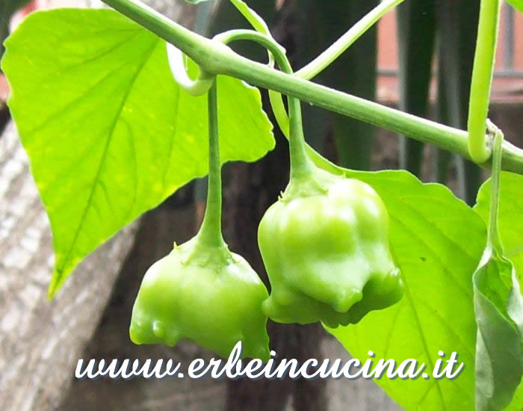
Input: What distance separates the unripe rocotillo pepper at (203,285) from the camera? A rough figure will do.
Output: The camera is 0.29 meters from the unripe rocotillo pepper at (203,285).
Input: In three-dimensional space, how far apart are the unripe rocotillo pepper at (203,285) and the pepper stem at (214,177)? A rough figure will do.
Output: Best guess: 0.03 meters.
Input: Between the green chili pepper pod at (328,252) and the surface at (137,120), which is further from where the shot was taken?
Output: Farther: the surface at (137,120)
